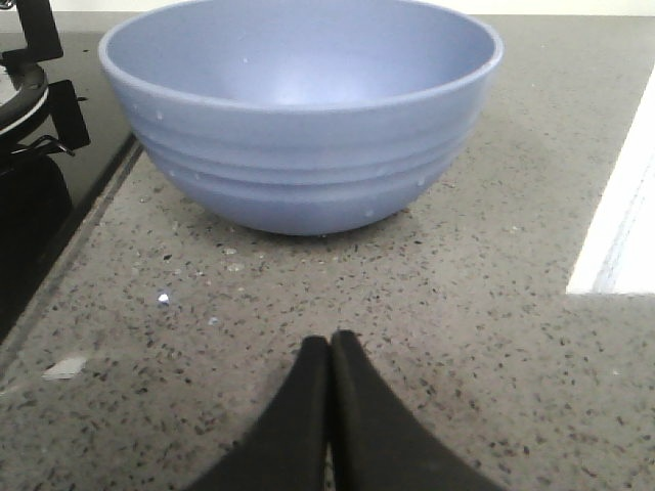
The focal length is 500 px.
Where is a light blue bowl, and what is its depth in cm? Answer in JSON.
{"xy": [302, 123], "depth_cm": 13.9}
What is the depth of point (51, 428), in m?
0.14
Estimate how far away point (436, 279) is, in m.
0.19
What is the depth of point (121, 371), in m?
0.15
